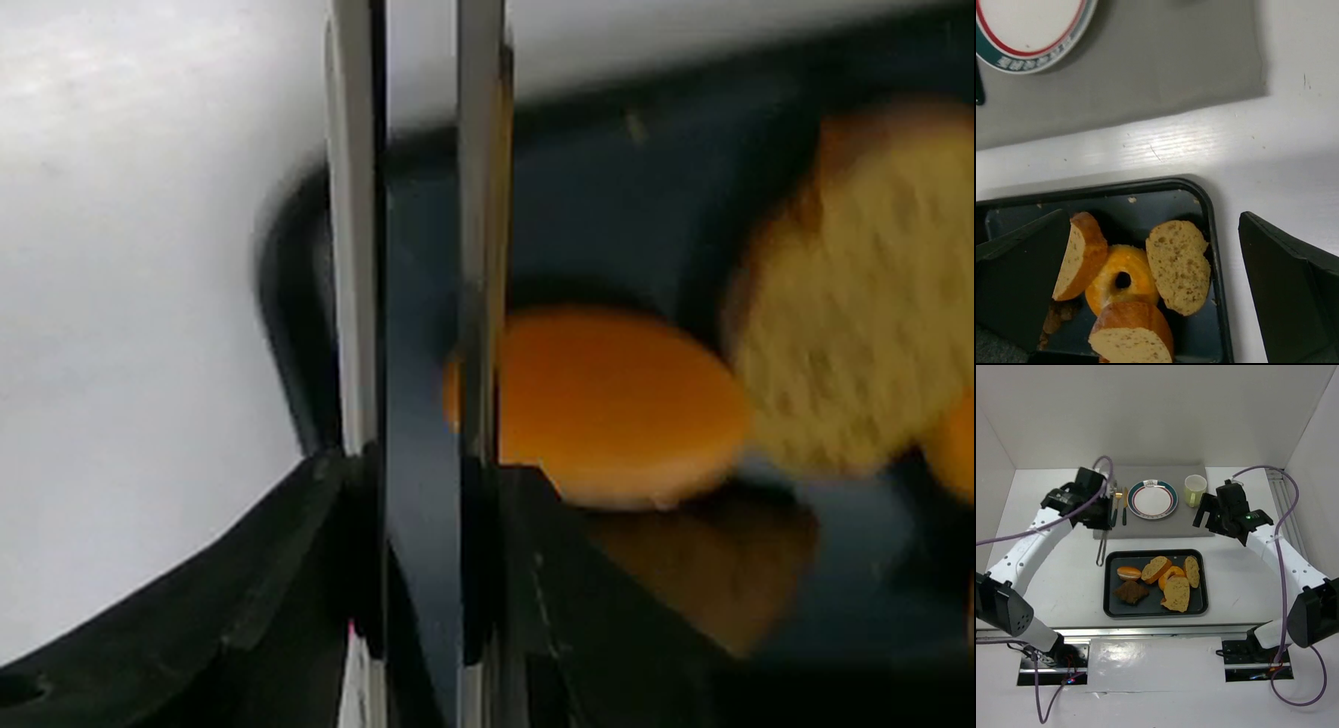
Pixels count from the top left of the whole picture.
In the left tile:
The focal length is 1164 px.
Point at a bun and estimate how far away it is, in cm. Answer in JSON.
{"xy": [603, 408], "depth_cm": 31.4}
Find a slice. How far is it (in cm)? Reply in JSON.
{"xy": [901, 281], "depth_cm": 31.9}
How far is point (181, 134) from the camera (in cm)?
32.4
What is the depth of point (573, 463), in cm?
31.1
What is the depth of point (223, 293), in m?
0.34
